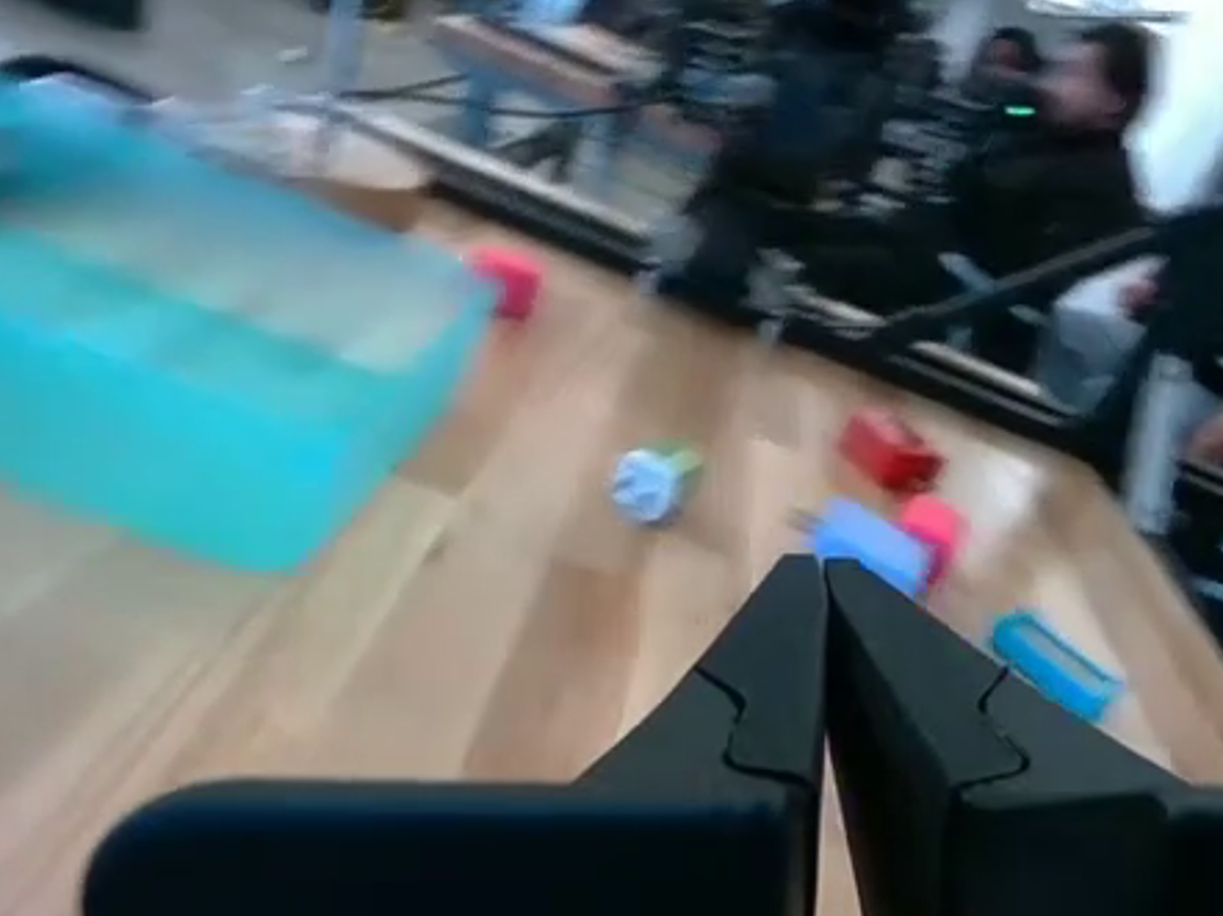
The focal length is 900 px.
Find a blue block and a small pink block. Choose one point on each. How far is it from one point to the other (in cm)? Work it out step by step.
Blue block: at (859, 535), depth ~ 45.1 cm
Small pink block: at (933, 521), depth ~ 49.5 cm
Offset in the image plane ~ 4.8 cm
Depth offset = 49.5 - 45.1 = 4.4 cm
Distance = sqrt(offset in the image plane**2 + depth offset**2) = sqrt(4.8**2 + 4.4**2) = 6.5 cm
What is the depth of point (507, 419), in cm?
42.4
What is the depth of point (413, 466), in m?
0.363
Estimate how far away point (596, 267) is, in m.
0.730
